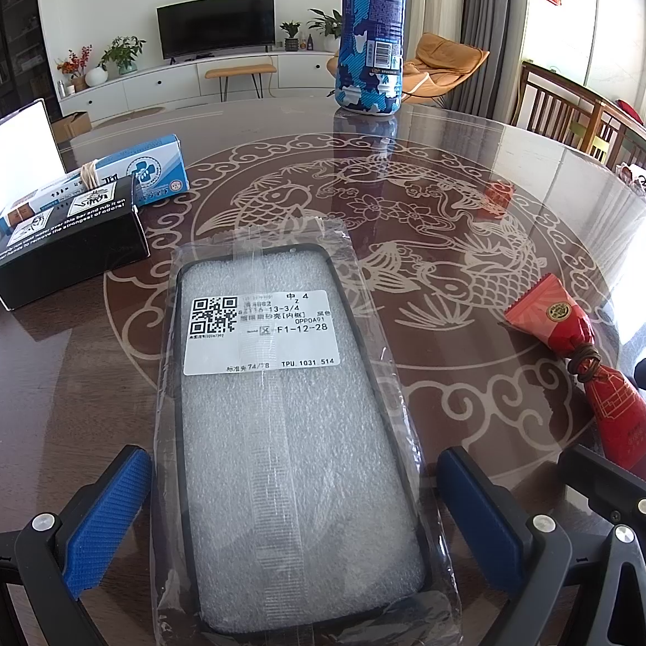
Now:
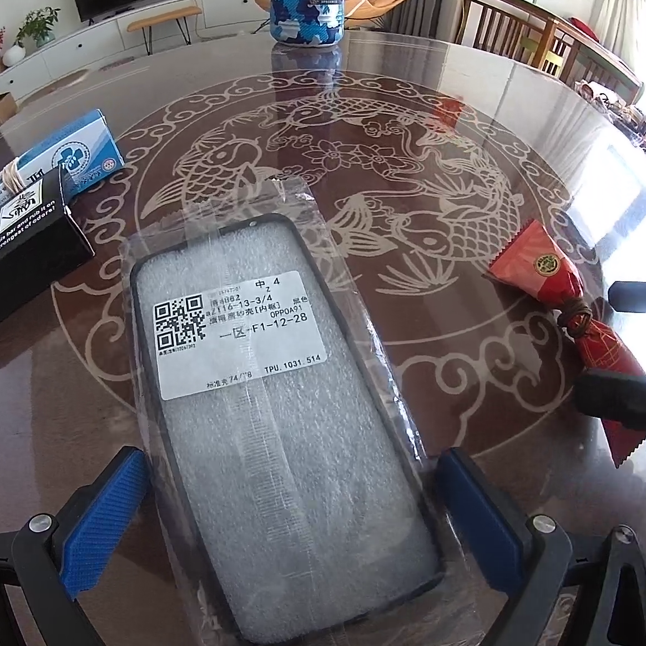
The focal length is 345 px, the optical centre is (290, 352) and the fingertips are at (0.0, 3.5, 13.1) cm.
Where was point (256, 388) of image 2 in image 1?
[271, 378]
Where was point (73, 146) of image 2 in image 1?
[148, 161]
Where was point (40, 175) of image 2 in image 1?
[114, 179]
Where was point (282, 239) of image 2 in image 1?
[317, 265]
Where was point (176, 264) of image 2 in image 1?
[220, 271]
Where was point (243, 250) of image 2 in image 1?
[281, 268]
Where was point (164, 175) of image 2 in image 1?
[223, 203]
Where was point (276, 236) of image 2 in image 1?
[311, 262]
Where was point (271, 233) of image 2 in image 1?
[308, 259]
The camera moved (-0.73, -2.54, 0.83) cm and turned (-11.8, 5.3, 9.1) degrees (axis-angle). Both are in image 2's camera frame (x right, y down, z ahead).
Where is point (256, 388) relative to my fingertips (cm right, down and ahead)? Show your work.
Match in image 1: (271, 378)
Lens distortion: small
Without the rotation = (271, 378) rotated by (11.8, -5.3, -9.1) degrees = (237, 312)
Parallax in y = 312 - 388 = -76 px
Pixels from centre = 312 - 352 = -40 px
Depth = (focal length × move down - pixels from centre × move ahead) / parallax = (345 × (-2.54) - (-40) × 0.83) / (-76) = (-876.3 - (-33.2)) / (-76) = -843.1 / (-76) = 11.1 cm
Right of the camera = (x - centre x) × depth / focal length = (256 - 290) × 11.1 / 345 = -1.1 cm
Down from the camera = (y - centre y) × depth / focal length = (388 - 352) × 11.1 / 345 = 1.2 cm
Offset = (right, down, depth) - fingertips = (-1.1, 1.2, 11.1) - (0.0, 3.5, 13.1) = (-1.1, -2.3, -2.0) cm
Between the fingers? no
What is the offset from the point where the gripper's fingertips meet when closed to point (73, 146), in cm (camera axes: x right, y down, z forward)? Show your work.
Match in image 1: (148, 161)
Lens distortion: too large to triangulate
Estimated depth ≈ 14.0 cm
Right of the camera ≈ -12.4 cm
Down from the camera ≈ -11.8 cm
Offset = (right, down, depth) - fingertips = (-12.4, -11.8, 14.0) - (0.0, 3.5, 13.1) = (-12.4, -15.3, 0.9) cm
Between the fingers? no
